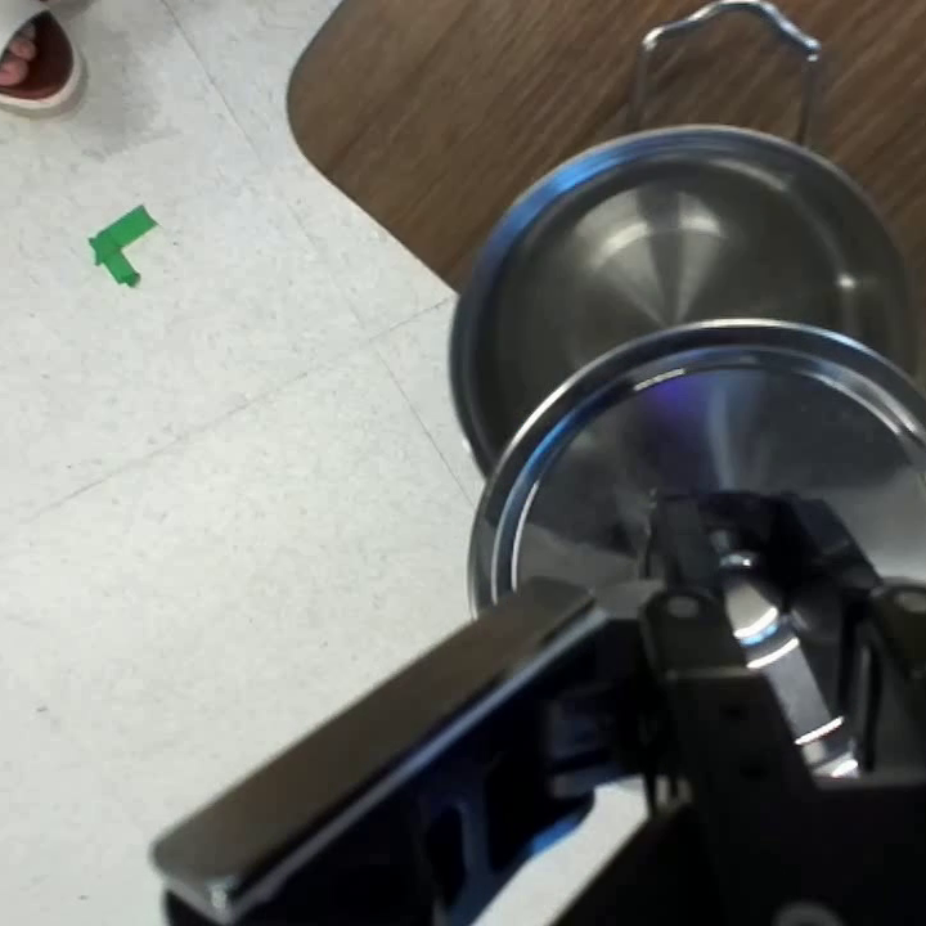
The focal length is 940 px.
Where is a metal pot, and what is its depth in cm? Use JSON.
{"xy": [695, 223], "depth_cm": 20.0}
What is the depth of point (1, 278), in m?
0.918
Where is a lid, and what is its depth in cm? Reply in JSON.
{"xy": [746, 403], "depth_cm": 17.4}
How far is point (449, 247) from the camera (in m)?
0.220
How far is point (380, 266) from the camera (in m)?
0.893
